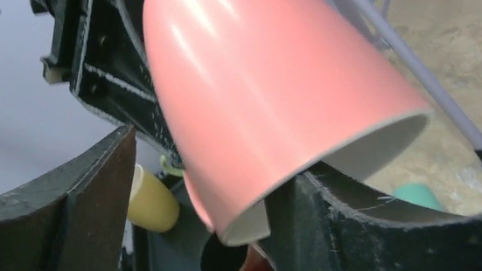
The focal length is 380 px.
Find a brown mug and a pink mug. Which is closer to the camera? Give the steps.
Brown mug: at (225, 260), depth ≈ 43.3 cm
Pink mug: at (284, 96), depth ≈ 10.3 cm
Comparison: 10.3 < 43.3
Closer to the camera: pink mug
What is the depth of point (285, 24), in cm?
11.5
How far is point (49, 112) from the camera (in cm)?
70.0
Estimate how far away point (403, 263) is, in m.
0.053
